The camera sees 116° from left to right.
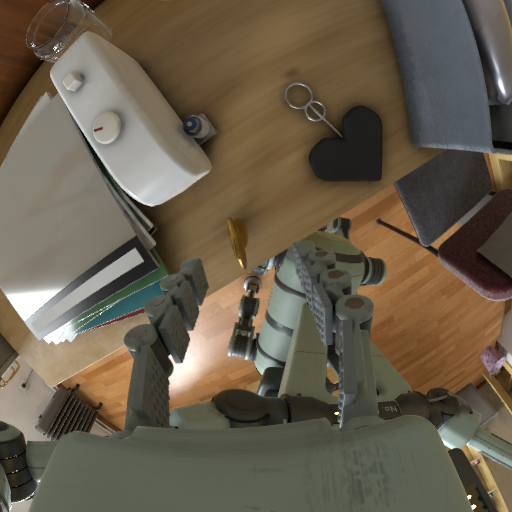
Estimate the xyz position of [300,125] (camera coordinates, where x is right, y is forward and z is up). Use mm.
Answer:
(54, 275, 158)

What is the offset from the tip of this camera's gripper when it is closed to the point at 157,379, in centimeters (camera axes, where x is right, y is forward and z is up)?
(-3.3, -6.6, -3.3)

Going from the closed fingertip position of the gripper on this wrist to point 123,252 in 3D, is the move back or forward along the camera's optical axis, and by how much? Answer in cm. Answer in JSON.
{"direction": "forward", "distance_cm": 11.2}

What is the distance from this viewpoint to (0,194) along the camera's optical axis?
22.4 centimetres

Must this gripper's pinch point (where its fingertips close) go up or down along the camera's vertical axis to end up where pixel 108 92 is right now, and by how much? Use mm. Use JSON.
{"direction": "up", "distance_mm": 137}

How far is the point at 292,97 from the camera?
0.858 feet

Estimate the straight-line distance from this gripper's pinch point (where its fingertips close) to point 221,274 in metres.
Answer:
0.21

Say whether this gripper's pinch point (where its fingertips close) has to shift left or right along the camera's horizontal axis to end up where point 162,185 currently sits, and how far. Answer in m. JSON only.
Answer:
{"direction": "left", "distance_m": 0.070}

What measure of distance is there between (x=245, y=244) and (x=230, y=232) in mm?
34

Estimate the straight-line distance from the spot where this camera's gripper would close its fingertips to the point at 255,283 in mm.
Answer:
1126

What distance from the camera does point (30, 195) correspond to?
9.04 inches

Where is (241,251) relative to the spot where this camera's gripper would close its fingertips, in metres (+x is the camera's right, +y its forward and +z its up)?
(-0.010, 0.101, 0.018)

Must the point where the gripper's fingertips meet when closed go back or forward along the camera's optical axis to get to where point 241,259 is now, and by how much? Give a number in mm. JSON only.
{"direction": "forward", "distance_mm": 103}

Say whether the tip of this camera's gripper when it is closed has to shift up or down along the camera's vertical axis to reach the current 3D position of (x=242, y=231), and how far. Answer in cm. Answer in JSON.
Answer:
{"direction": "up", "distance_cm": 3.9}

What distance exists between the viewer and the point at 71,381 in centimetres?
172.0

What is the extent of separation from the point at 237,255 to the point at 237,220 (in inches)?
2.48

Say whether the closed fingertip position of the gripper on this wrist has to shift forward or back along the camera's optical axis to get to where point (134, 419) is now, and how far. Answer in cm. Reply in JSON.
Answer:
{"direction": "back", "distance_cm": 8.8}

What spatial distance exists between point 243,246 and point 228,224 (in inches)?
1.14

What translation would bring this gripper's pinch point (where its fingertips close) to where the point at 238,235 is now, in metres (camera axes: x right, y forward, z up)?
(-0.013, 0.100, 0.033)

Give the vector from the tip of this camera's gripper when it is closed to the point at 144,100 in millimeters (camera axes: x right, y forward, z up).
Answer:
(-89, 21, 143)
